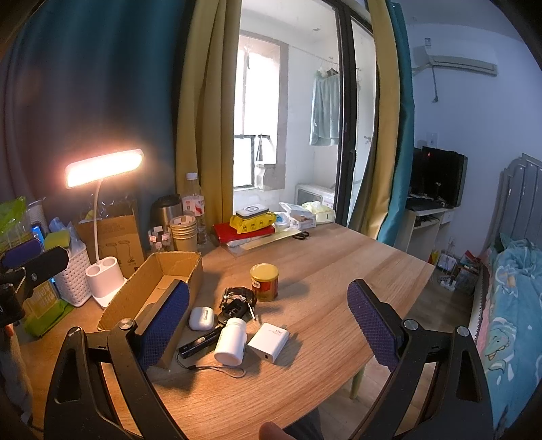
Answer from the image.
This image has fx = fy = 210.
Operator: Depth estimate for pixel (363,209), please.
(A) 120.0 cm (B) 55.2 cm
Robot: (A) 120.0 cm
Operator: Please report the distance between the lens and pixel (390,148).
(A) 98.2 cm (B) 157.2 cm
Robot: (A) 98.2 cm
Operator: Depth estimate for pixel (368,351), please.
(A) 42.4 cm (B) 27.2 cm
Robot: (B) 27.2 cm
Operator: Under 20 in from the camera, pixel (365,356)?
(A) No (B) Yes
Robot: (B) Yes
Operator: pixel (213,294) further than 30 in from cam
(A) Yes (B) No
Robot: (B) No
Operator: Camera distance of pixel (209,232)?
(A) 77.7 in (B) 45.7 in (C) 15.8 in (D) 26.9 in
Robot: (D) 26.9 in
